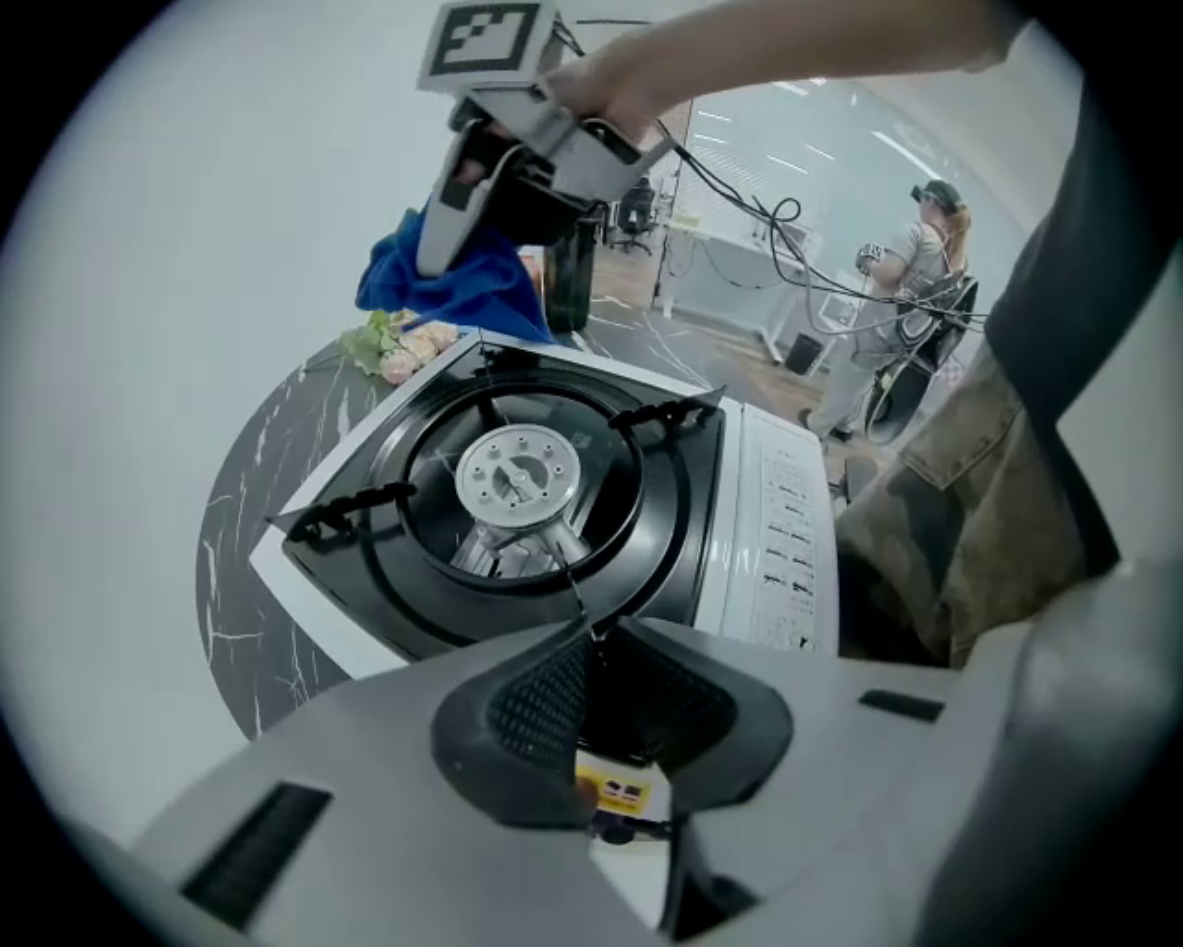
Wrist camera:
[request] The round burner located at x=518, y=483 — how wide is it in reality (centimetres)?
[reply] 6.6 centimetres.
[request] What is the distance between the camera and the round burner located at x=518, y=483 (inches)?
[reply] 5.9 inches.
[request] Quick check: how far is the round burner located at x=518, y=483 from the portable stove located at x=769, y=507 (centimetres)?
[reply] 14.3 centimetres.
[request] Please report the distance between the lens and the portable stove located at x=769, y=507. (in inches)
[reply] 5.7 inches.
